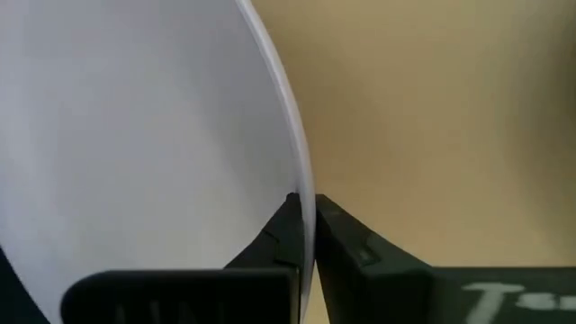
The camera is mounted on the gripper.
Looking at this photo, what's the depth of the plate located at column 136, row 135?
About 137 millimetres.

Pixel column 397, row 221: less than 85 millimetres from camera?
No.

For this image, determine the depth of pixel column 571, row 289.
About 35 millimetres.

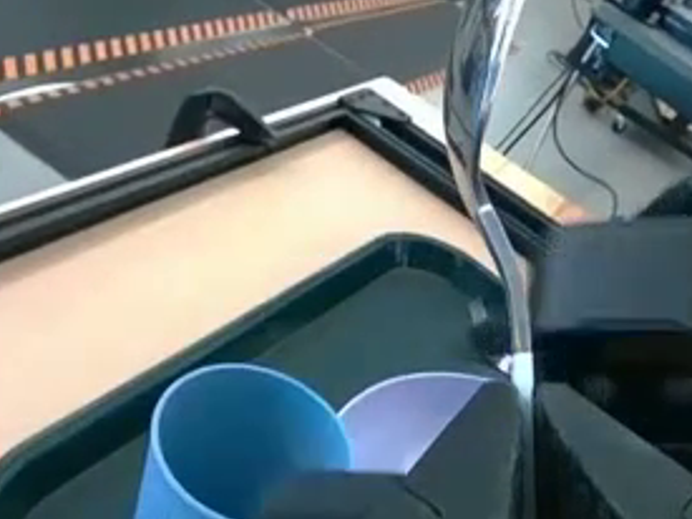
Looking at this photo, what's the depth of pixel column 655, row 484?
About 71 millimetres.

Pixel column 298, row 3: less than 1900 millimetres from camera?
No.

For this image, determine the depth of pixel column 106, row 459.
About 453 millimetres.

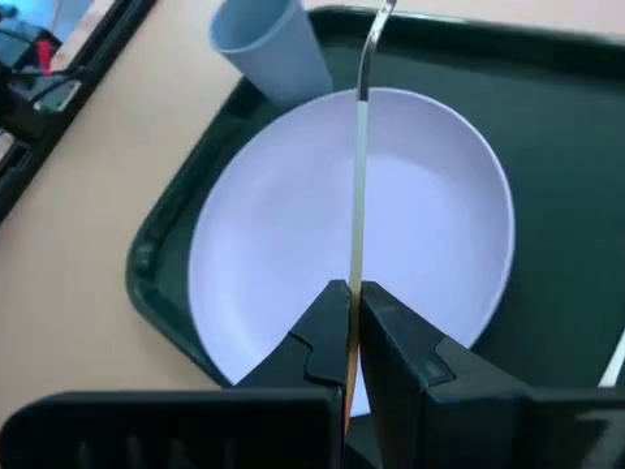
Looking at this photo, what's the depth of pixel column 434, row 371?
About 63 millimetres.

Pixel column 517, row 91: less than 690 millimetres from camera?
Yes.

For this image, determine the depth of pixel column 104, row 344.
About 420 millimetres.

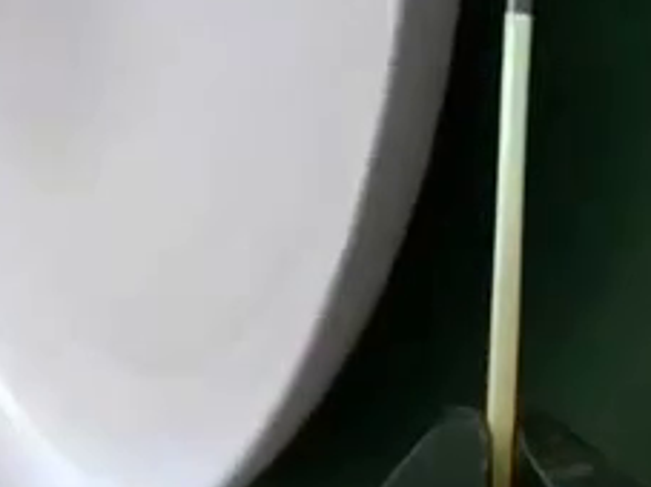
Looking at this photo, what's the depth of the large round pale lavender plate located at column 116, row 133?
About 242 millimetres.

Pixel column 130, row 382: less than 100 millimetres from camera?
No.

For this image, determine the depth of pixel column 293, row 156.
About 191 millimetres.

